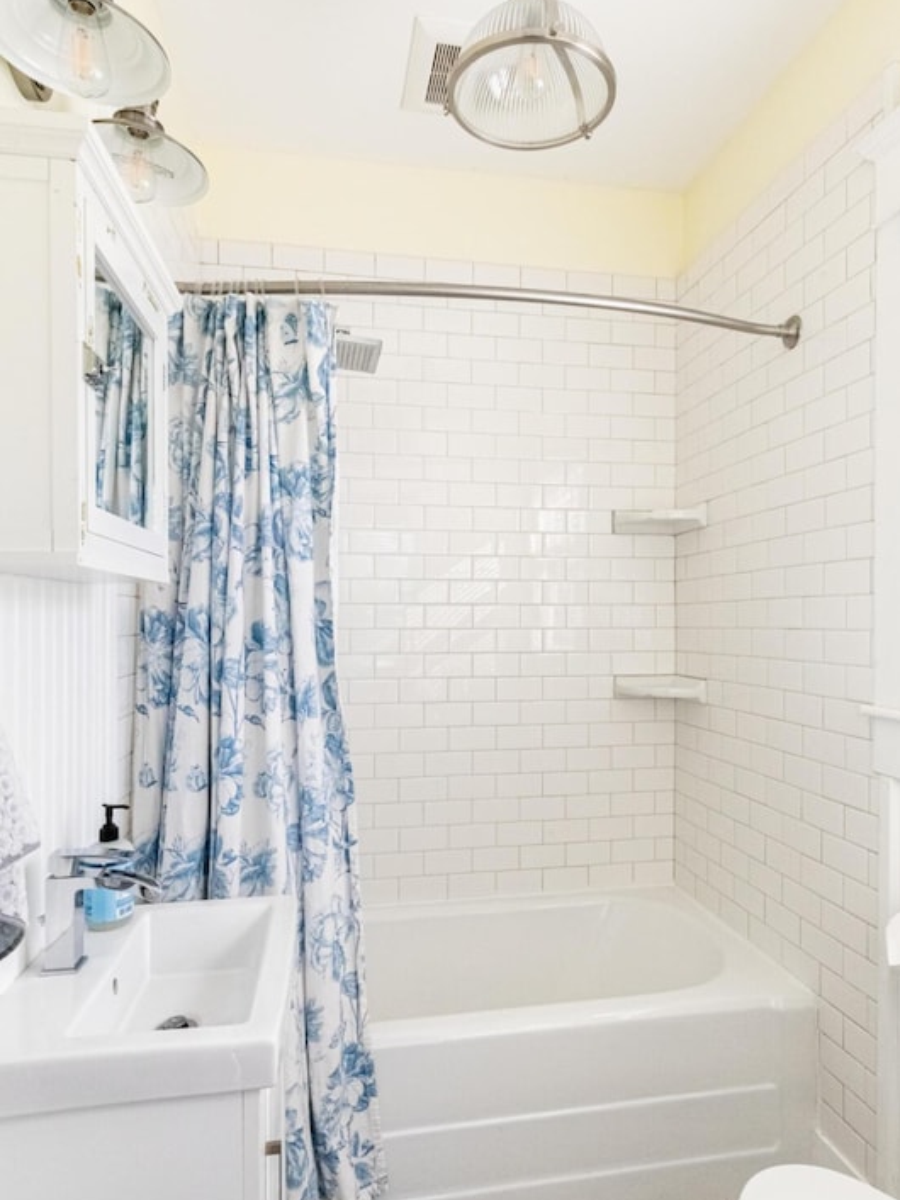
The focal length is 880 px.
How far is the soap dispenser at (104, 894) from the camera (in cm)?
148.6
